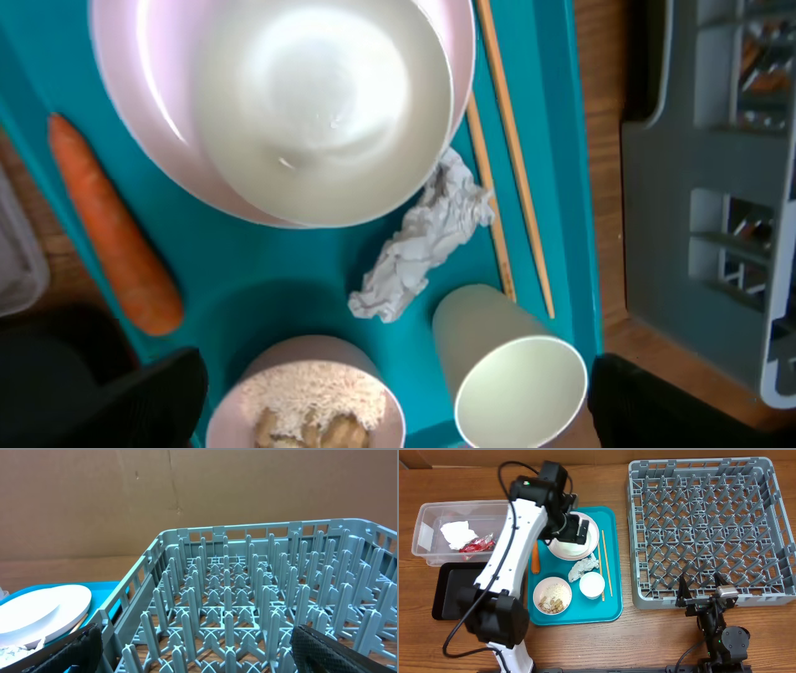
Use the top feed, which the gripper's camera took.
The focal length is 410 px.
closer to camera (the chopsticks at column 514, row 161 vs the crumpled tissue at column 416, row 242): The crumpled tissue.
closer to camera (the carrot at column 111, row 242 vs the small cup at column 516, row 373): The carrot.
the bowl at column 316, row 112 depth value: 23 centimeters.
